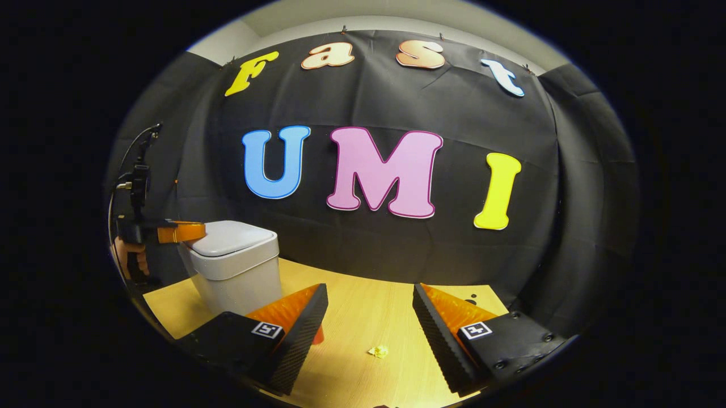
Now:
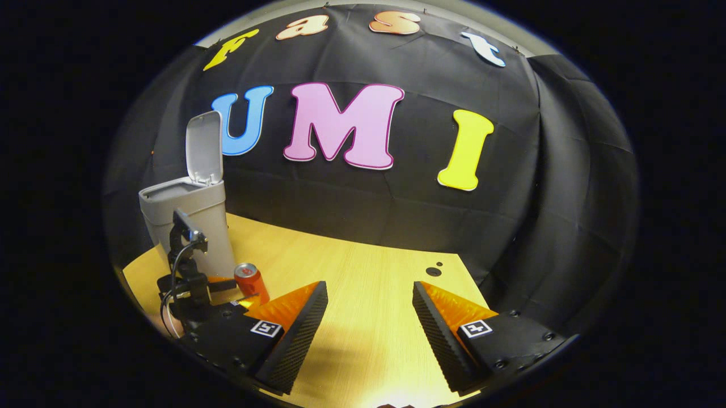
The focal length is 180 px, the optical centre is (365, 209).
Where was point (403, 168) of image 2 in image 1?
[443, 214]
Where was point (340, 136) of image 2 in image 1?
[384, 186]
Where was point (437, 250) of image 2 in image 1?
[471, 284]
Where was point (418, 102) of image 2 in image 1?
[455, 148]
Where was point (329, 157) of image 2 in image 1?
[373, 207]
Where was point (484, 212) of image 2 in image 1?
[513, 246]
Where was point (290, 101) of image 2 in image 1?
[330, 146]
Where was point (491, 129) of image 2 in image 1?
[519, 168]
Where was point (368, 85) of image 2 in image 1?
[409, 132]
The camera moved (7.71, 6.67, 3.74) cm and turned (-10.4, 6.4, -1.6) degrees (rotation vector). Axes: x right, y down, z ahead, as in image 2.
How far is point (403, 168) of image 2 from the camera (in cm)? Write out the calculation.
In image 1: (443, 214)
Lens distortion: too large to triangulate
Depth ≈ 52.9 cm
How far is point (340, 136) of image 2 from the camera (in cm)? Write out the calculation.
In image 1: (384, 186)
Lens distortion: too large to triangulate
Depth ≈ 49.0 cm
